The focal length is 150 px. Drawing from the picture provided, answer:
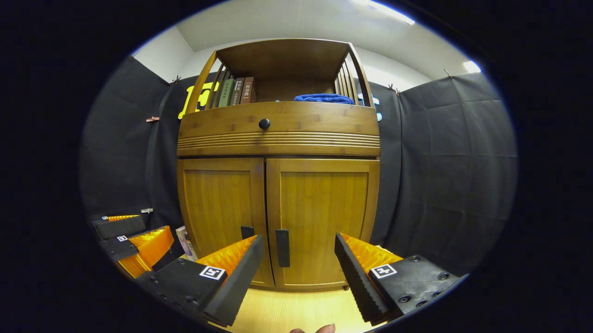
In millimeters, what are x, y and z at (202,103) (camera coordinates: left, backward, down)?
(602, -714, -478)

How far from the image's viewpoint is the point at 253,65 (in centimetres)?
56.8

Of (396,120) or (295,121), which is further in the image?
(396,120)

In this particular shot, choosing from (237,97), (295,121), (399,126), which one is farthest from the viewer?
(399,126)

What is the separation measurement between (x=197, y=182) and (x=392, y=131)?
123.2 cm

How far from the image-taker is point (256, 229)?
350mm

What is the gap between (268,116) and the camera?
13.48 inches

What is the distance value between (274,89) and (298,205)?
0.773 m

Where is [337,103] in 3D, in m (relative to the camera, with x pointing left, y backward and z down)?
(-0.105, -0.345, -0.198)

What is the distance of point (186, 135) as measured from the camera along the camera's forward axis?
1.111 ft

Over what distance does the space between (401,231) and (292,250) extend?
3.033 ft

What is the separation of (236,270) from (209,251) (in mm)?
435

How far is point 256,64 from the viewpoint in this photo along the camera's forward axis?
560 millimetres

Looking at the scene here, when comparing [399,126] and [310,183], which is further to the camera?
[399,126]

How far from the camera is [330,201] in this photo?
13.86 inches

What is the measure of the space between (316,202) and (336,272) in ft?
0.983

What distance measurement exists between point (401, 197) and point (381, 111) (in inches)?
29.95

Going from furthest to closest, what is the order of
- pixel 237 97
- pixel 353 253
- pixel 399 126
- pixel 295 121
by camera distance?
pixel 399 126
pixel 237 97
pixel 295 121
pixel 353 253

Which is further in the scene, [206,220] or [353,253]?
[206,220]

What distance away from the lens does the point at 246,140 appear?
34.2 centimetres

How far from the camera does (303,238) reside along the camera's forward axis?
1.164 ft

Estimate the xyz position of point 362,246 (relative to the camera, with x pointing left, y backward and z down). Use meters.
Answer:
(-0.058, -0.108, 0.077)

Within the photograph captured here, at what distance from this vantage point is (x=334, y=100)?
1.564ft
